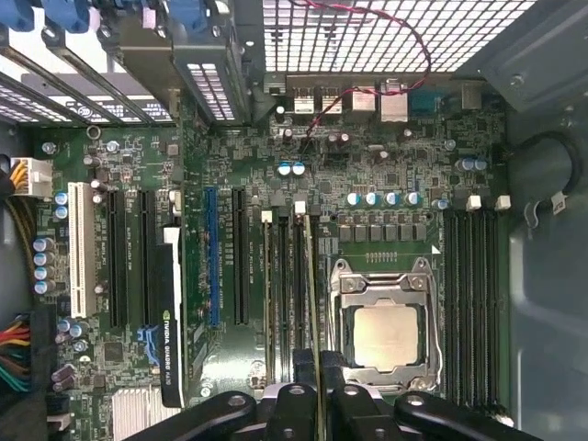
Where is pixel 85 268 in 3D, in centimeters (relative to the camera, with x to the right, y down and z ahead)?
(-13.0, 2.7, 22.8)

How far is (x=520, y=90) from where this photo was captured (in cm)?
19.1

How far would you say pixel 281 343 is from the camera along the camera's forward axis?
0.245m

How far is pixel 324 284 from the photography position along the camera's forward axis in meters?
0.248

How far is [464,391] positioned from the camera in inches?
9.85

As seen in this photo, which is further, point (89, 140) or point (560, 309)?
point (89, 140)

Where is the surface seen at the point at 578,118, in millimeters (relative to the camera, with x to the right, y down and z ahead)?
(154, -58, 193)

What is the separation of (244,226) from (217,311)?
0.060m

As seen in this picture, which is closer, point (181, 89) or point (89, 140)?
point (181, 89)

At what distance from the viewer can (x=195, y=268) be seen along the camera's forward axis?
19.1 centimetres

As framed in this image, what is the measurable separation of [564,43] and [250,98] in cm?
15.8

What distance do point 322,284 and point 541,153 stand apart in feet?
0.523

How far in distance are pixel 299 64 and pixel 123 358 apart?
0.714 ft

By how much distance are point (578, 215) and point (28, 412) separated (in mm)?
327

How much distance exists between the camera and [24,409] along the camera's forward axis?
20.1 centimetres

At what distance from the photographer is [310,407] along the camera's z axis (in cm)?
10.3

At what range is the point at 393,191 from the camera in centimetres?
25.0

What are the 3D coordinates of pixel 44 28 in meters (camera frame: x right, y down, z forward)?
(-0.091, -0.072, 0.132)

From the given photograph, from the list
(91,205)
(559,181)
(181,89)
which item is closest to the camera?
(181,89)

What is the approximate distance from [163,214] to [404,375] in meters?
0.195

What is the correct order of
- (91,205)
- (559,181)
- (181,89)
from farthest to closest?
1. (91,205)
2. (559,181)
3. (181,89)

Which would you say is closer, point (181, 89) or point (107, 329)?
point (181, 89)

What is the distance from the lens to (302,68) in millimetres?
205
